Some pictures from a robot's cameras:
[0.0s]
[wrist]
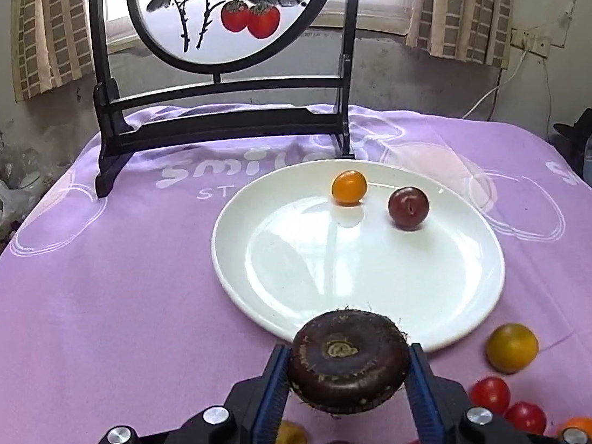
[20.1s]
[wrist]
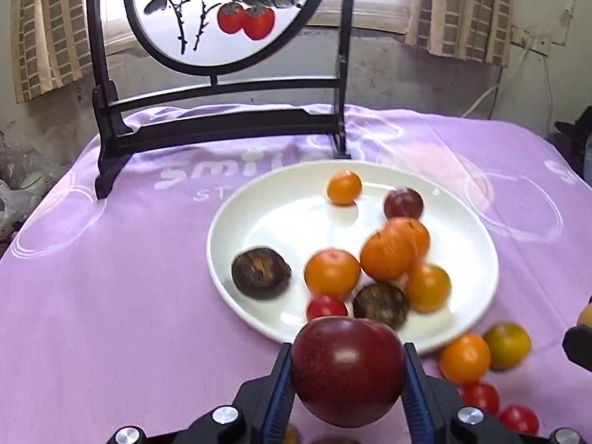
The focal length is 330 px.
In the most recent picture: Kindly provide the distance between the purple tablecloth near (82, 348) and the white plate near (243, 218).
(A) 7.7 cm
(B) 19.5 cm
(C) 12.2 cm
B
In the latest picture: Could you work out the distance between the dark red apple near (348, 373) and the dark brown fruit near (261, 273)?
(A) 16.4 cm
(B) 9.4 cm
A
